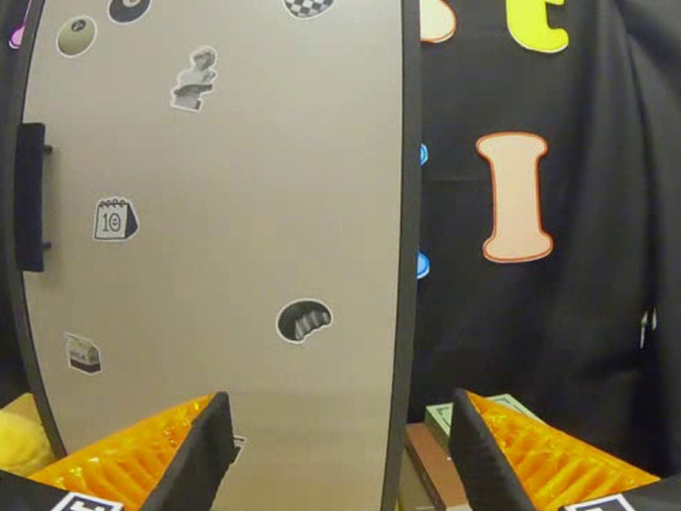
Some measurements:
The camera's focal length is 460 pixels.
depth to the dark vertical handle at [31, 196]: 32.4 cm
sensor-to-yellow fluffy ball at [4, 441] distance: 50.6 cm
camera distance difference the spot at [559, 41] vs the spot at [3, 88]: 17.4 cm
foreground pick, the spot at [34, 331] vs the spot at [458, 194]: the spot at [34, 331]
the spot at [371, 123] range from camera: 35.6 cm
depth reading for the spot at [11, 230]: 32.6 cm
